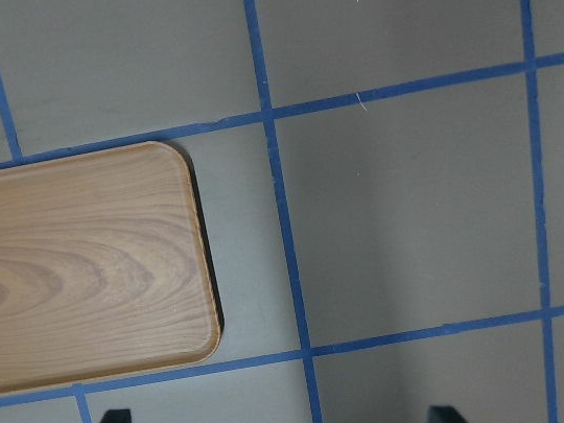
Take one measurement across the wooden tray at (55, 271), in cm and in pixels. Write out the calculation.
Actual size ≈ 22.3 cm
Opposite edges: (34, 165), (74, 379)
Apparent size = √((74 − 34)² + (379 − 165)²) = 218 px
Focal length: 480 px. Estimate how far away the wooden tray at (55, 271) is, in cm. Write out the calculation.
Distance = focal length × actual size / apparent size = 480 × 22.3 / 218 = 49.1 cm
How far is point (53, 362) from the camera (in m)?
0.502
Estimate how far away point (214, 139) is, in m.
0.457
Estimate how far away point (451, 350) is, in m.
0.492
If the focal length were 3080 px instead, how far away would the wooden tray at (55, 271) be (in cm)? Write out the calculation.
Distance = focal length × actual size / apparent size = 3080 × 22.3 / 218 = 315.1 cm
